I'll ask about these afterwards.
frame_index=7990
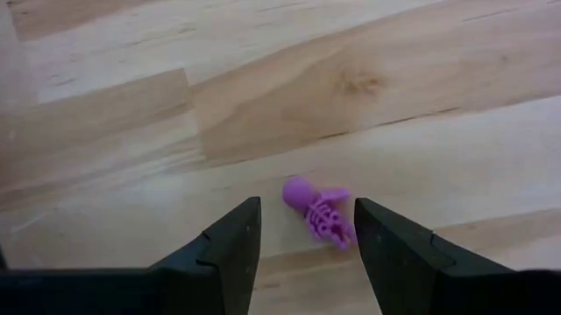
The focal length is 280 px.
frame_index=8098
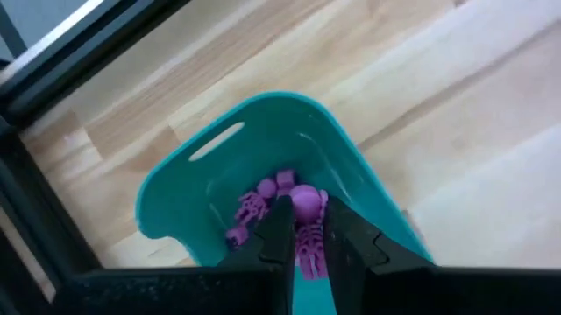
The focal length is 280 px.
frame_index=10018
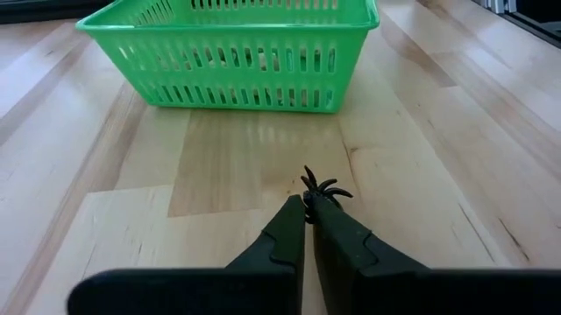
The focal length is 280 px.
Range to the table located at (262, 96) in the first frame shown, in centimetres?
Close to 11.5 cm.
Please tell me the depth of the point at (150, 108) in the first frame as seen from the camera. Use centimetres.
It's roughly 12.1 cm from the lens.
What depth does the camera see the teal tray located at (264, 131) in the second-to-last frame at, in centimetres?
Roughly 16.6 cm.
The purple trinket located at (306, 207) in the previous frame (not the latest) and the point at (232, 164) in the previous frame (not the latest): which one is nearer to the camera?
The purple trinket located at (306, 207) in the previous frame (not the latest), it seems.
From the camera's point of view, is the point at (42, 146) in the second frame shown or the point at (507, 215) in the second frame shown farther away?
It's the point at (42, 146) in the second frame shown.
